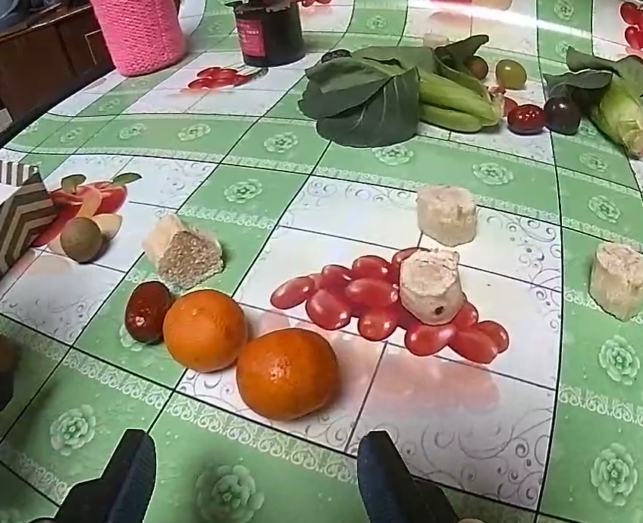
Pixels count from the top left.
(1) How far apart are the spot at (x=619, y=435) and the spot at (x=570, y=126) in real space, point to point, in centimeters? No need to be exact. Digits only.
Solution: 22
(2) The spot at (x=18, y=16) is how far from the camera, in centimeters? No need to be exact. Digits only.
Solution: 115
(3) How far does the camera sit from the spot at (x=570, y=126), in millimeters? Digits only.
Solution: 277
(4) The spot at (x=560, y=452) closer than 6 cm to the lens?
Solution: no
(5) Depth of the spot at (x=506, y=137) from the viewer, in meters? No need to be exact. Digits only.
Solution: 0.28
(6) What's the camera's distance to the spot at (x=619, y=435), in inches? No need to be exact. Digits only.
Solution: 5
